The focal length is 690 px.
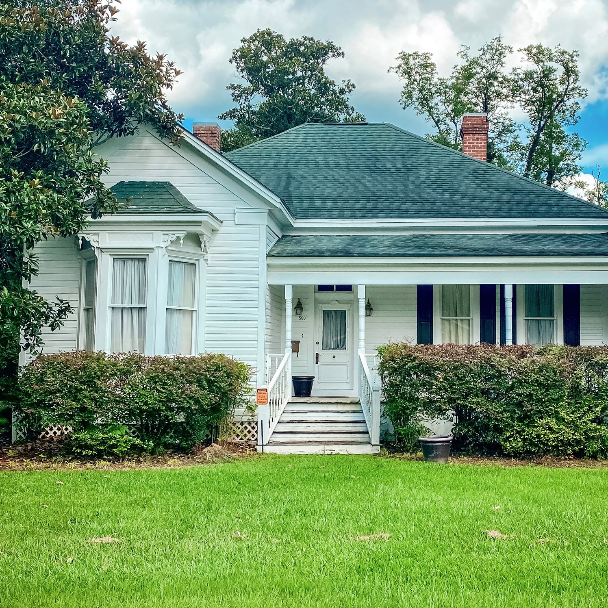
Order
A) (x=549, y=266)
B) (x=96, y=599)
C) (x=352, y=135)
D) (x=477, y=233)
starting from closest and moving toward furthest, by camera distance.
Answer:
(x=96, y=599) < (x=549, y=266) < (x=477, y=233) < (x=352, y=135)

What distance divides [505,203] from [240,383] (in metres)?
8.22

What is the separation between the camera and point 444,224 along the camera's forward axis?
16.1m

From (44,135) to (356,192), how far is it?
8.21 meters

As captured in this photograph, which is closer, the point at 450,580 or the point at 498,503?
the point at 450,580

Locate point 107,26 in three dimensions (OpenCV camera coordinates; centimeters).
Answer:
(-374, -530, 1311)

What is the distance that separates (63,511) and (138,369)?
432 centimetres

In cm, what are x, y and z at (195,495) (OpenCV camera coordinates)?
(-128, 227, 839)

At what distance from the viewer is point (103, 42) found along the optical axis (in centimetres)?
1305

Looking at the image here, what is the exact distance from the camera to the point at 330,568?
539cm

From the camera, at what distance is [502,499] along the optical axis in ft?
25.9

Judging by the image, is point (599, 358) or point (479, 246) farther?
point (479, 246)

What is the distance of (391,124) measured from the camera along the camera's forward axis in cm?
2089

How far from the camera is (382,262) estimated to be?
1384cm

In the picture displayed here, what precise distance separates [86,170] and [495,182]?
10.4 m

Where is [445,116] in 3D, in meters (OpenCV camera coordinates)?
(7.35, -9.71, 34.90)

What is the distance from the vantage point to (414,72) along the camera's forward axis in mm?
34891

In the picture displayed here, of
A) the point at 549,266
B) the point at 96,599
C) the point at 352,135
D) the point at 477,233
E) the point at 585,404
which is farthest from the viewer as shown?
the point at 352,135

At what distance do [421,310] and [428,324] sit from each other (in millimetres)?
367

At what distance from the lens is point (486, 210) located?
647 inches

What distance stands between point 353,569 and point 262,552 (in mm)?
872

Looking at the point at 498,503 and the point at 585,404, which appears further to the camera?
the point at 585,404

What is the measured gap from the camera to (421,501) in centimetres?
782
